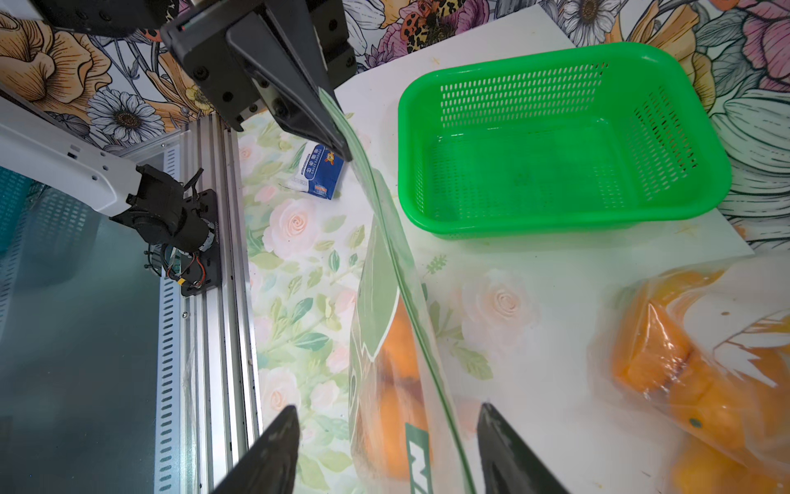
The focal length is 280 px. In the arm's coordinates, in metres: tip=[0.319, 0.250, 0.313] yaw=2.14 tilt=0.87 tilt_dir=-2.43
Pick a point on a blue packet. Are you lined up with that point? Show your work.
Blue packet: at (317, 175)
Going straight down, the gripper lands at: (424, 391)
Error right in the picture ≈ -0.171 m
Error up in the picture ≈ 0.316 m
Picture right, in the arm's axes = (cos(yaw), sin(yaw)) = (cos(2.14), sin(2.14)) = (-0.539, 0.842)
Picture up, in the arm's axes = (-sin(yaw), cos(yaw)) = (-0.842, -0.539)
Move = error right * picture right + error up * picture up = -0.171 * (-0.539, 0.842) + 0.316 * (-0.842, -0.539) = (-0.174, -0.314) m
Goal = tip + move = (0.319, 0.250) + (-0.174, -0.314) = (0.145, -0.064) m
Length of the move = sqrt((-0.174)^2 + (-0.314)^2) = 0.359 m
Lined up (within 0.02 m)? 0.359 >= 0.02, so no
